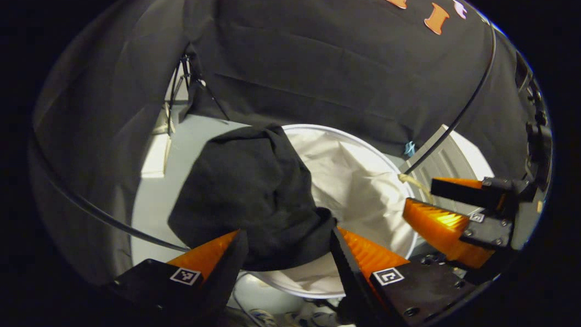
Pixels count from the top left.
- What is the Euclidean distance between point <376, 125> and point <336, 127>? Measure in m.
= 0.242
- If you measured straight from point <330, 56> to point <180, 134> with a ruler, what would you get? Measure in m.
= 0.861
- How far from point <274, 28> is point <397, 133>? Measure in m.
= 0.935
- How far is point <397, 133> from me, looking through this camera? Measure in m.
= 0.915
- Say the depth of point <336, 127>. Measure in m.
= 0.932
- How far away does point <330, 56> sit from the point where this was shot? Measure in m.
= 0.642
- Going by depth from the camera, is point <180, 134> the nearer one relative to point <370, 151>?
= No
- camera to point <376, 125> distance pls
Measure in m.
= 0.895
